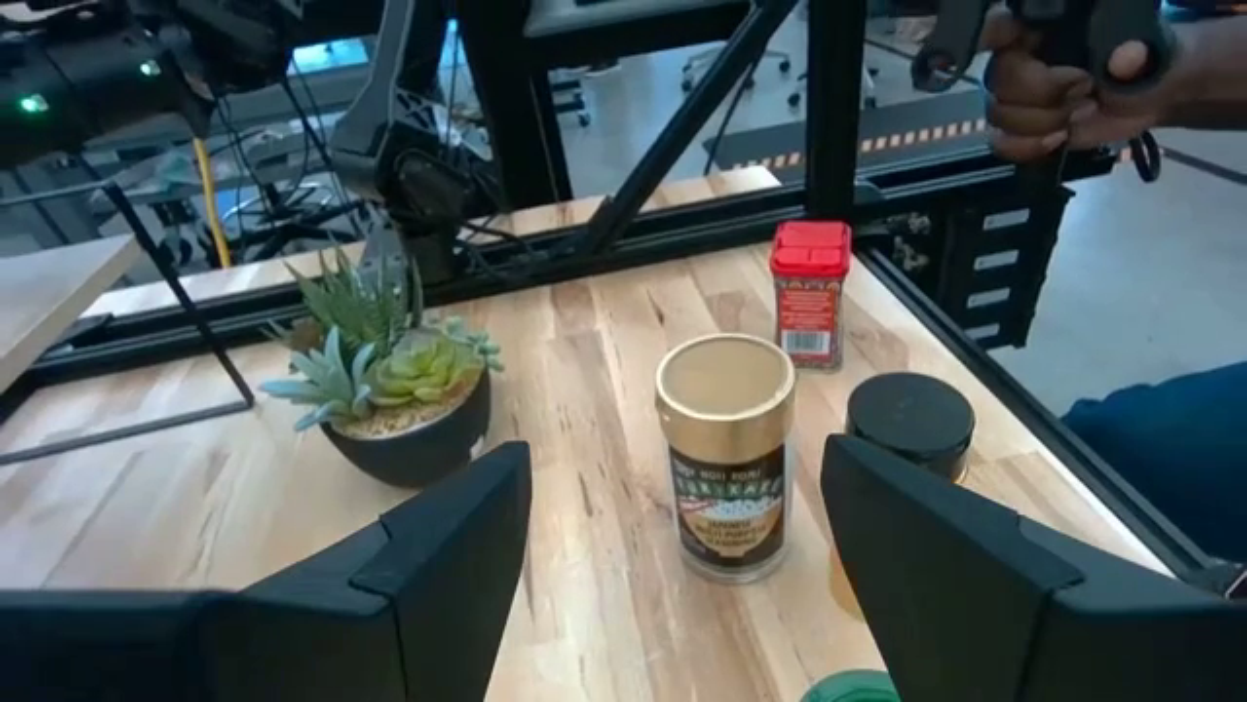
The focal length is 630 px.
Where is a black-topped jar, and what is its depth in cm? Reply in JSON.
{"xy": [910, 416], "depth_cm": 23.1}
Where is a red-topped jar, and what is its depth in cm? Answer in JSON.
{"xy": [811, 250], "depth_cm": 40.1}
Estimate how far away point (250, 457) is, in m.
0.436
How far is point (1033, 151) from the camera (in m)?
0.350
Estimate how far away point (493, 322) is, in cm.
53.9
